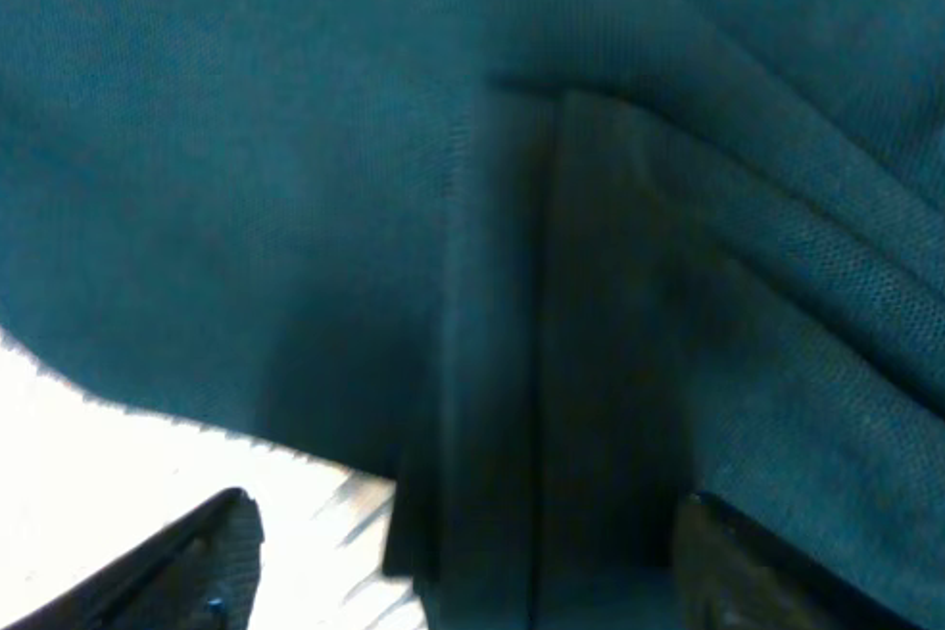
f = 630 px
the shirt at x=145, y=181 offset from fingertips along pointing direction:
4 centimeters
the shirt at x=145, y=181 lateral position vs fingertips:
6 centimeters to the left
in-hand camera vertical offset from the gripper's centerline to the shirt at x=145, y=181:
4 centimeters up
